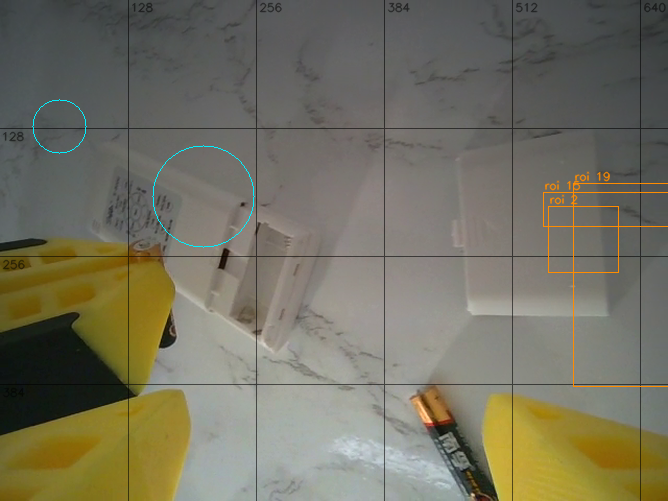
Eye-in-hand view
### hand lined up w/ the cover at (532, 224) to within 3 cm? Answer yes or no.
No.

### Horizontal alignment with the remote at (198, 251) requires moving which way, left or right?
left

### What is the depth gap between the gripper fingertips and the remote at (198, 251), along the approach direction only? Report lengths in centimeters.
10.1

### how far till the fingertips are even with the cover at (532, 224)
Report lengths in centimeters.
4.7

